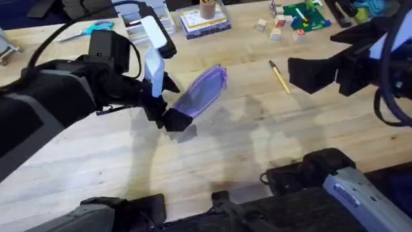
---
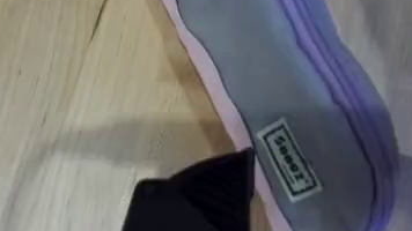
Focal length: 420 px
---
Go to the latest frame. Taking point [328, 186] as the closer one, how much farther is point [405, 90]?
Around 82 millimetres

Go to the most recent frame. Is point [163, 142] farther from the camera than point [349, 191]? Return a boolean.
True

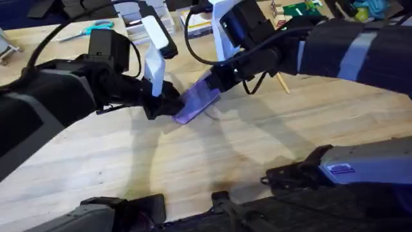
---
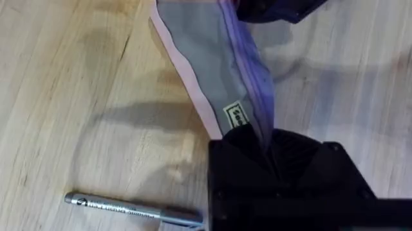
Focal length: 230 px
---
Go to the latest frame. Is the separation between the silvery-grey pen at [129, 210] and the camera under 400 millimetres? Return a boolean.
True

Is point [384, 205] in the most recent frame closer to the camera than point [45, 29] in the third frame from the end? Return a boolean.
True

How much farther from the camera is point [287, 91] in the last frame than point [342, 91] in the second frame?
92 millimetres

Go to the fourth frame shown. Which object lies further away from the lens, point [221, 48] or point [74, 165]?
Point [74, 165]

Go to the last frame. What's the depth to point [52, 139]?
Around 249 millimetres

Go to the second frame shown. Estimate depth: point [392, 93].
Around 269 millimetres

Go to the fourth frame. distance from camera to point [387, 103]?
Around 286 millimetres

